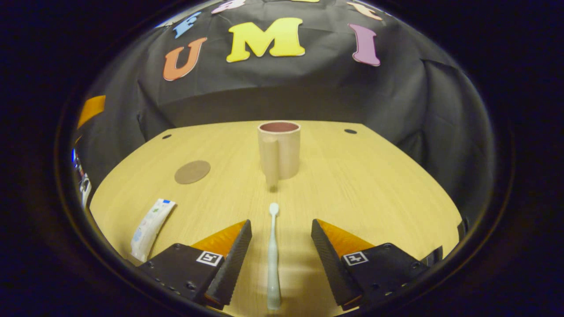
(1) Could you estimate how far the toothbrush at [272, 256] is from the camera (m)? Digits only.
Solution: 0.13
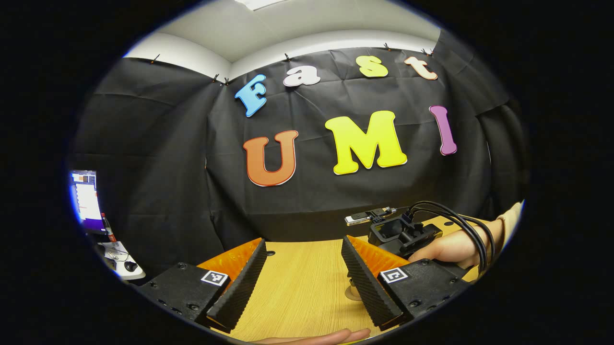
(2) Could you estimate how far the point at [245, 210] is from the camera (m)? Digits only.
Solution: 0.68
